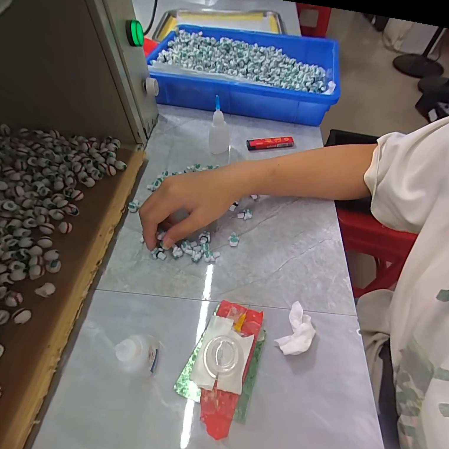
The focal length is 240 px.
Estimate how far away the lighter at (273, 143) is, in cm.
40.2
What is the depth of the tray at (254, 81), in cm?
48.6
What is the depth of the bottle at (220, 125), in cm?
36.6
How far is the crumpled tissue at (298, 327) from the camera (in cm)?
23.8
